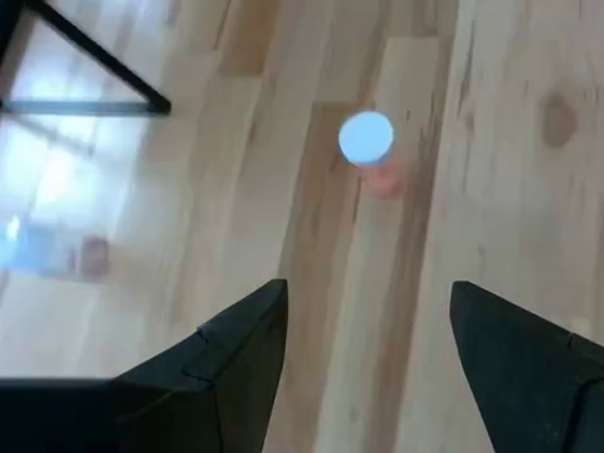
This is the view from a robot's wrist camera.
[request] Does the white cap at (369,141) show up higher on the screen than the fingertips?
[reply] Yes
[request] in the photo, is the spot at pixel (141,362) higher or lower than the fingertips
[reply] Lower
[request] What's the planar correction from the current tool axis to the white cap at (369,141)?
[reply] 0.3 centimeters to the right, 2.9 centimeters up
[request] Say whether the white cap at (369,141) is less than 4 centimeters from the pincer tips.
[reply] No
